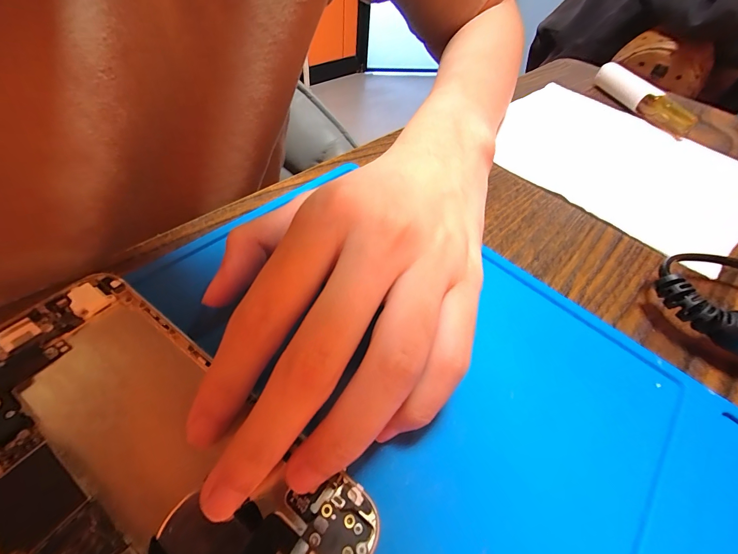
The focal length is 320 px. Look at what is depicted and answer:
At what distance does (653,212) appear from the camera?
374mm

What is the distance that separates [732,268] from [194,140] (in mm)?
317

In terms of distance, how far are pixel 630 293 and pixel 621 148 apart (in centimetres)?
29.8

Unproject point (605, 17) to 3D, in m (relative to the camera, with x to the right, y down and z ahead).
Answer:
(0.562, -0.617, 0.759)

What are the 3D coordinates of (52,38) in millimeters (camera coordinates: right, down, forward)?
(-148, -111, 149)

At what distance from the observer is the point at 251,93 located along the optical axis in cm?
20.2

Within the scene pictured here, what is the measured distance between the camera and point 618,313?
0.473ft

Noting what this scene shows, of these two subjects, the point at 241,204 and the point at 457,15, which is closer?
the point at 241,204

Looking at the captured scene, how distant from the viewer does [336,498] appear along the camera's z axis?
89mm

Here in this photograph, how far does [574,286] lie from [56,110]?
10.75 inches

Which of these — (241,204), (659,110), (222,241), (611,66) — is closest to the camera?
(222,241)

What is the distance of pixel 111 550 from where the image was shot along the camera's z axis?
0.079 meters

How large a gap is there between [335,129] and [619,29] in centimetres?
75.1

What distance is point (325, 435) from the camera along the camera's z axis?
0.082 meters

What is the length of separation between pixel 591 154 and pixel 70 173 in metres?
0.536

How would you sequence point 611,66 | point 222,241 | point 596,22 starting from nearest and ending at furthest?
point 222,241 → point 611,66 → point 596,22

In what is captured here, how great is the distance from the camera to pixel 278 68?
194 millimetres

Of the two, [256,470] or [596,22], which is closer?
[256,470]

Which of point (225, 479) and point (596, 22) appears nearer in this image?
point (225, 479)

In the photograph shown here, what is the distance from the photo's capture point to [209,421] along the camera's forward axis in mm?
94

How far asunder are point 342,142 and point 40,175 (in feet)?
1.224

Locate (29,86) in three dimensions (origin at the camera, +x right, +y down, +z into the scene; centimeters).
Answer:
(-16.6, -9.3, 15.7)

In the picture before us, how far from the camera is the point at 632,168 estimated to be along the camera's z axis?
0.383 meters
